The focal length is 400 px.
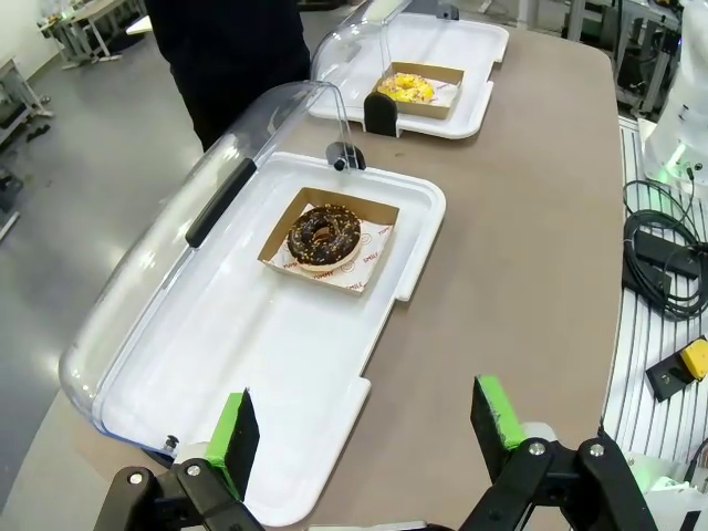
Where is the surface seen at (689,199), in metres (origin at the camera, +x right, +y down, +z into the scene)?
(0.739, -0.157, 0.645)

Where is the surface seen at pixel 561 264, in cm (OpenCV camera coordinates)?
(26.6, -0.8, 46.4)

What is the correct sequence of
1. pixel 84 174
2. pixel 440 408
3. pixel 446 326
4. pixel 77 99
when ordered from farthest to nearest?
pixel 77 99
pixel 84 174
pixel 446 326
pixel 440 408

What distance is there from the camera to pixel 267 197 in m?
0.577

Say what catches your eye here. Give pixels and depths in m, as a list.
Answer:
- yellow-topped box [684,364]: 0.477 m
- chocolate donut [324,236]: 0.496 m

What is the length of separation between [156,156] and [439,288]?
232.1 cm

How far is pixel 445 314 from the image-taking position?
45.2cm

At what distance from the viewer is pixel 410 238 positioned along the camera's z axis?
499 mm

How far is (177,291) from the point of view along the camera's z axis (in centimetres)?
51.4

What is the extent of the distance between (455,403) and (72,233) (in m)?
2.439

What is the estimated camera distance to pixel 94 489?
114.9cm

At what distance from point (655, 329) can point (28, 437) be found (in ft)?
7.605

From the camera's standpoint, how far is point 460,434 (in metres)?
0.379

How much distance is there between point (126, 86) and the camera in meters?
2.946

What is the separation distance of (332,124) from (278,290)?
21.7cm

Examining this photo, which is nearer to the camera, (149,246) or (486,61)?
(149,246)

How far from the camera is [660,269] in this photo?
58.2 cm

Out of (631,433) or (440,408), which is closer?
(440,408)
